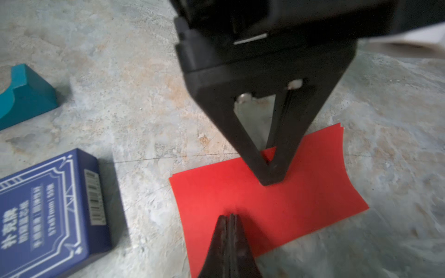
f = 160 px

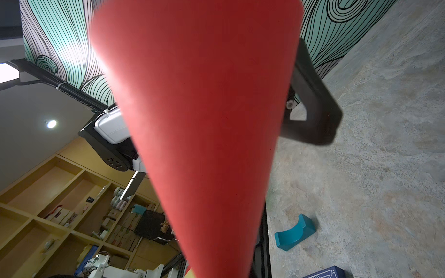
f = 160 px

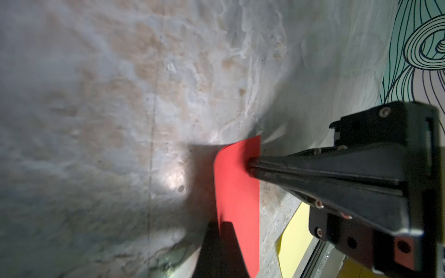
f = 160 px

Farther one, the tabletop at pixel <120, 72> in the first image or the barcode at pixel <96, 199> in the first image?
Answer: the tabletop
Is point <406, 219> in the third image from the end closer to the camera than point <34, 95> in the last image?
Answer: no
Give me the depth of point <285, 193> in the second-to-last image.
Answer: 39.8 cm
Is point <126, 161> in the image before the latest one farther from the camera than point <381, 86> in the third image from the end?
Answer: yes
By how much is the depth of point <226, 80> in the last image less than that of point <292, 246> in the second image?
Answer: 22.5 cm
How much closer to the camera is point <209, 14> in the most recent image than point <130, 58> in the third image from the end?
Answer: 9.0 cm
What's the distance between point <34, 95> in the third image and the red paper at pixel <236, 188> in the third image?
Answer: 9.8 cm
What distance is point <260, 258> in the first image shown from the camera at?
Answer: 9.1 cm
